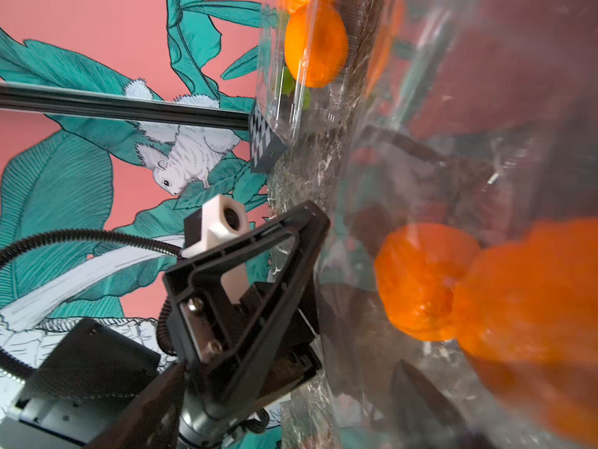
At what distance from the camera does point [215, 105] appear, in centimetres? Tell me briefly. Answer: Relative to the camera, point [215, 105] sits at a depth of 60.2 cm.
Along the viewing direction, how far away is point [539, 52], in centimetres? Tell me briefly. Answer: Seen from the camera, point [539, 52] lies at a depth of 11.9 cm.
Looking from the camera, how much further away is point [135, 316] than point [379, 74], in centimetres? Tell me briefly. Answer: Behind point [379, 74], at a greater camera distance, sits point [135, 316], by 28.2 cm.
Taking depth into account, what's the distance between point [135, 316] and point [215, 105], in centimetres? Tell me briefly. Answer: Between point [135, 316] and point [215, 105], the distance is 47.5 cm.
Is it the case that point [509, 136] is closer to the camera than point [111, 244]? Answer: Yes
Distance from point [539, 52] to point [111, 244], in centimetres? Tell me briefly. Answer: As the crow flies, point [111, 244] to point [539, 52] is 64.7 cm.
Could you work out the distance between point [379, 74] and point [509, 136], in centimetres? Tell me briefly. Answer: Going straight from point [379, 74] to point [509, 136] covers 12.4 cm.
